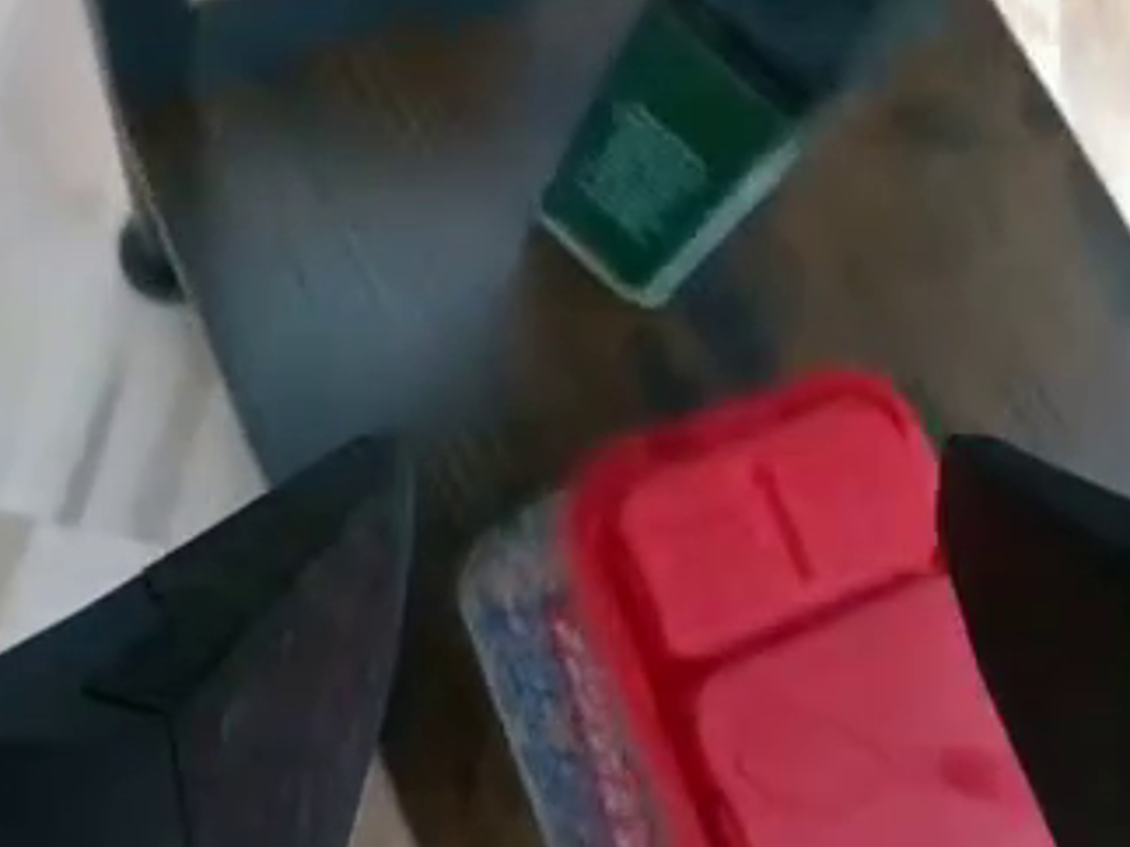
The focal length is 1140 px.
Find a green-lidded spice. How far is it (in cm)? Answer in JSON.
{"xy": [683, 141], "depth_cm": 17.9}
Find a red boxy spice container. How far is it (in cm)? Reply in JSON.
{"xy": [760, 750], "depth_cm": 12.2}
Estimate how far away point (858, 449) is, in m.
0.137
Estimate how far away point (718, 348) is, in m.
0.228
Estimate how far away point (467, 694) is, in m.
0.194
